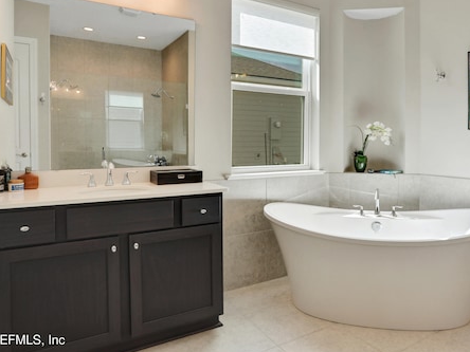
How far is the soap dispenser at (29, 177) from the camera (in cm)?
216.7
